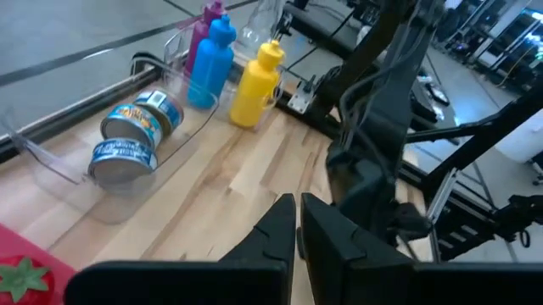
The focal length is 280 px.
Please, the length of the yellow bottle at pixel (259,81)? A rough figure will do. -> close to 193mm
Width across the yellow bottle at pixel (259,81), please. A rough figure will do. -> roughly 68mm
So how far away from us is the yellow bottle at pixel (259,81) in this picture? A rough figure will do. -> Somewhere near 551mm.
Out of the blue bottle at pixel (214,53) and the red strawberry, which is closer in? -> I'd say the red strawberry.
